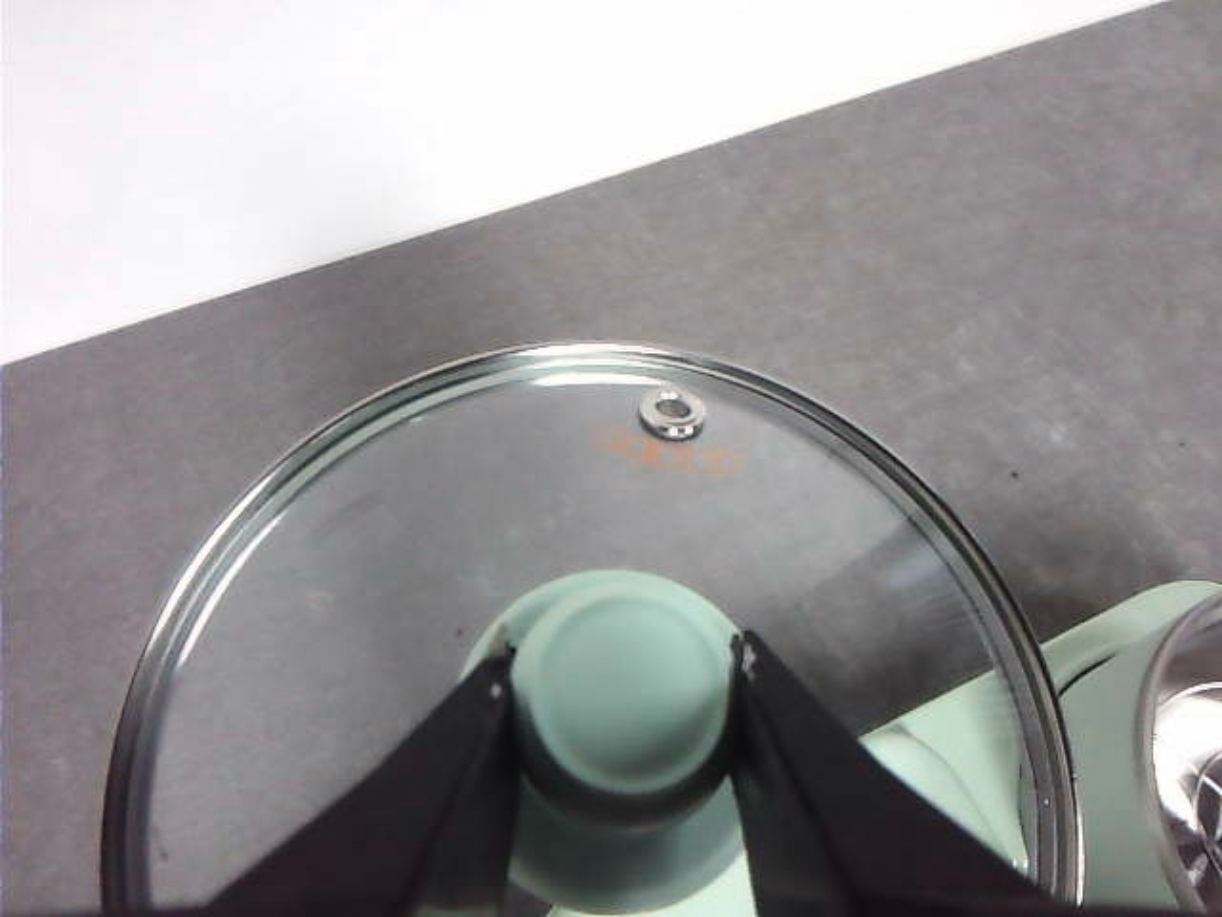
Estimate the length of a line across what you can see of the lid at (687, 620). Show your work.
Physical size ≈ 15.4 cm
Endpoints: (154, 626), (1017, 617)
Size in the image = √((1017 − 154)² + (626 − 617)²) = 863 px
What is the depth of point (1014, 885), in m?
0.068
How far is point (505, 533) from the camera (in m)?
0.182
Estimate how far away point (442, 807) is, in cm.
8.1
